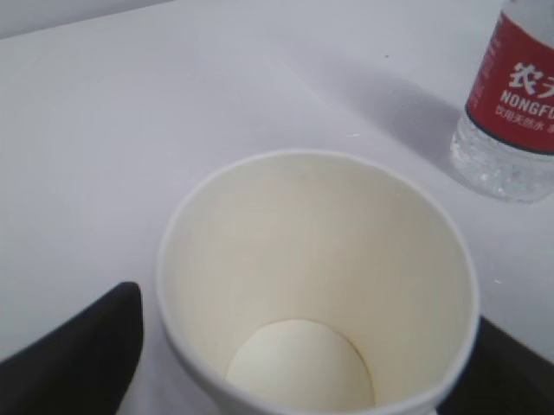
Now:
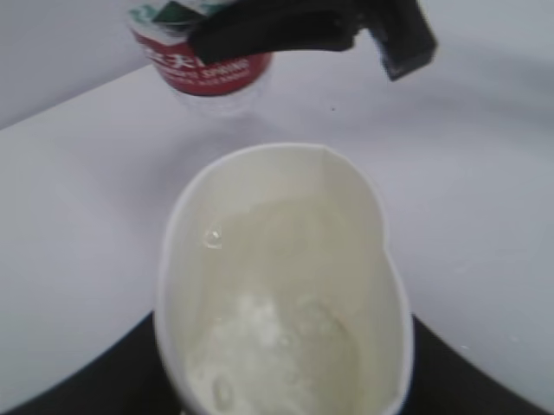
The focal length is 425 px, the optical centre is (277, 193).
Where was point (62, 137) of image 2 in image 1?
[114, 43]
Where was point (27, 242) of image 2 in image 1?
[65, 124]
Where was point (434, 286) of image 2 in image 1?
[480, 228]
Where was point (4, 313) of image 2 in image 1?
[33, 179]
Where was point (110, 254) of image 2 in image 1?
[145, 147]
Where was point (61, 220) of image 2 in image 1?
[101, 111]
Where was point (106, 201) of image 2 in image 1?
[149, 102]
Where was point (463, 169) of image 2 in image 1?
hidden
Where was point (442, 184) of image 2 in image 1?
hidden
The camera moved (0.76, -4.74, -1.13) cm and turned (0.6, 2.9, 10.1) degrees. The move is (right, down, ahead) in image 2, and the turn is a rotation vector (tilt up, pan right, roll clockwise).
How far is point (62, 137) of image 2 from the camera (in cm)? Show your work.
In image 1: (114, 43)
Lens distortion: small
Corrected for the turn = (114, 43) rotated by (-0.6, -2.9, -10.1) degrees = (65, 78)
Shift in y = 78 - 137 = -59 px
Pixels from centre = 78 - 193 = -115 px
Depth = (focal length * move down - pixels from centre * move ahead) / shift = (425 * (-4.74) - (-115) * (-1.13)) / (-59) = (-2014.5 - 129.95) / (-59) = -2144.45 / (-59) = 36.3 cm
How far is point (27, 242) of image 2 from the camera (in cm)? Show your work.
In image 1: (65, 124)
Lens distortion: small
Corrected for the turn = (65, 124) rotated by (-0.6, -2.9, -10.1) degrees = (29, 168)
Shift in y = 168 - 242 = -74 px
Pixels from centre = 168 - 193 = -25 px
Depth = (focal length * move down - pixels from centre * move ahead) / shift = (425 * (-4.74) - (-25) * (-1.13)) / (-74) = (-2014.5 - 28.25) / (-74) = -2042.75 / (-74) = 27.6 cm
